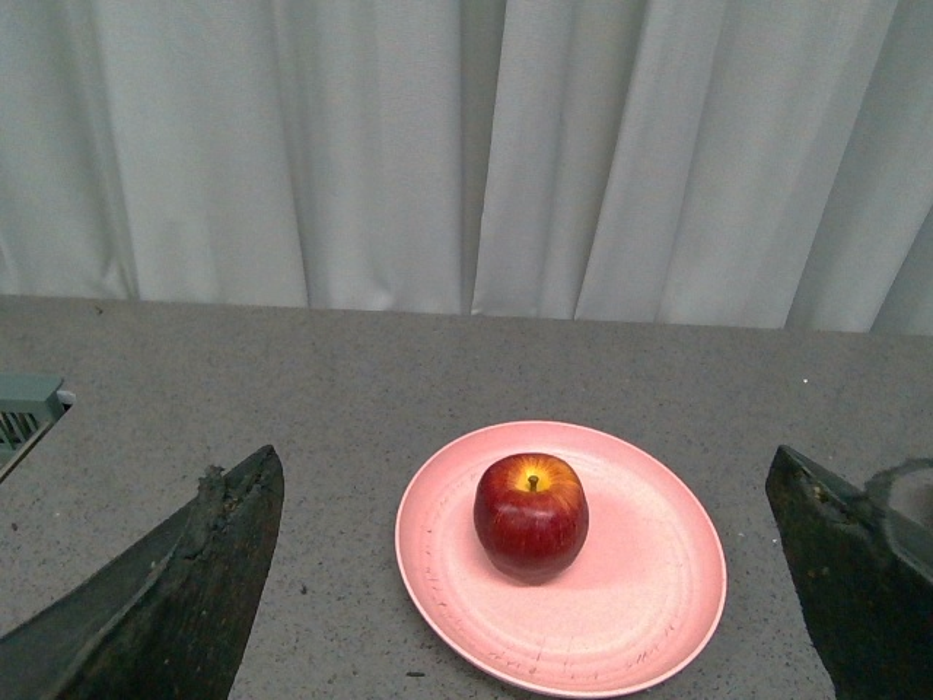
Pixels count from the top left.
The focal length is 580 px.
Estimate how far from the lens the apple is. (Unit: cm) 36.6
how much left or right till im lined up with the plate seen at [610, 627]
(Unit: cm) Use signs: + is right. 8.3
In the tool frame, what's the up-or-down component of the offset to the apple from the tool axis in cm? Positive means down. 19.7
How far must I translate sideways so my jaws align with the apple in cm? Positive means right. 3.0
